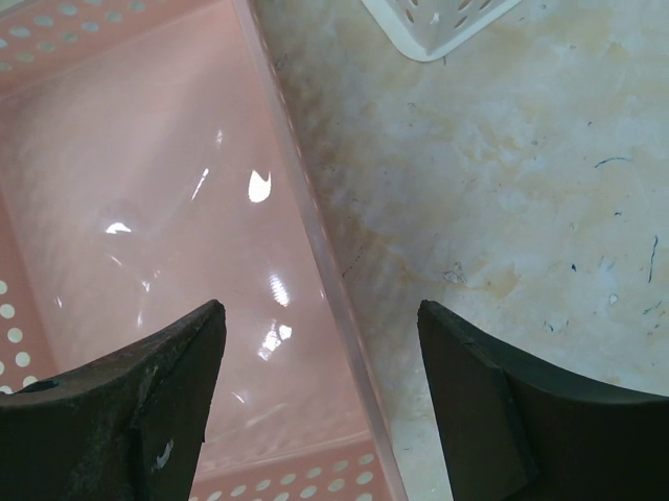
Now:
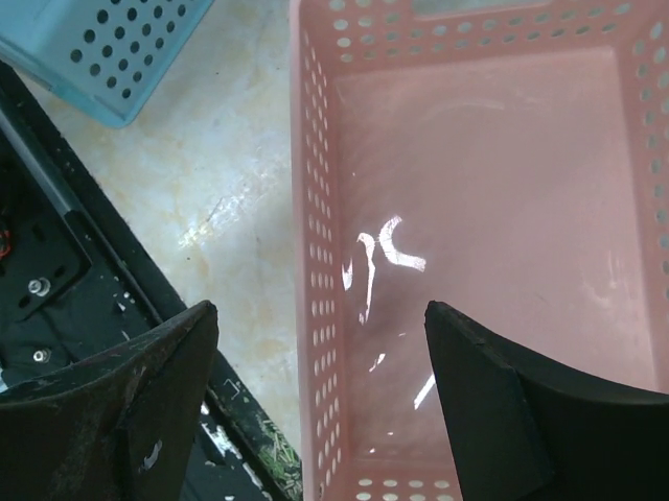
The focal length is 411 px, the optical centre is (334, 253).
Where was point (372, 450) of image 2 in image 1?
hidden
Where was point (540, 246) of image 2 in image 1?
[226, 235]
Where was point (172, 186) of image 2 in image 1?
out of view
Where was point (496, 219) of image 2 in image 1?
[176, 218]
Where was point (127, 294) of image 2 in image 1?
out of view
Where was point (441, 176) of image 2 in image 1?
[114, 187]
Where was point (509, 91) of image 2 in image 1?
[157, 71]
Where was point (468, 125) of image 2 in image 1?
[126, 122]
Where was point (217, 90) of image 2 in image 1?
out of view
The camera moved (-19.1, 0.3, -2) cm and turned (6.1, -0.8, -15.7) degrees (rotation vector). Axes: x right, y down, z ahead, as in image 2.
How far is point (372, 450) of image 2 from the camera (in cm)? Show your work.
Same point in image 1: hidden, so can't triangulate
Depth ≈ 26.1 cm
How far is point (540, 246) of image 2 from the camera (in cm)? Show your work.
Same point in image 1: (226, 235)
Lens distortion: small
With the camera's turn undone = (226, 235) rotated by (-6.1, 0.8, 15.7) degrees = (235, 251)
Parallax in x = 235 - 540 = -305 px
Pixels from centre = 235 - 334 = -99 px
Depth = (focal length * move right - pixels from centre * move ahead) / parallax = (411 * (-19.1) - (-99) * (-2)) / (-305) = (-7850.1 - 198) / (-305) = -8048.1 / (-305) = 26.4 cm
